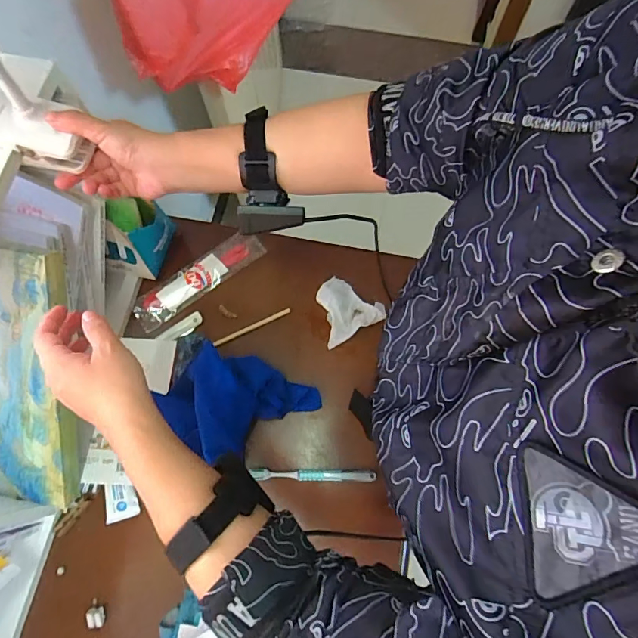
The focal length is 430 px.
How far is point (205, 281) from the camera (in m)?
0.71
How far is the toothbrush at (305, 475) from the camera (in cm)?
62.4
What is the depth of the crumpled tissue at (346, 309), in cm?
69.2
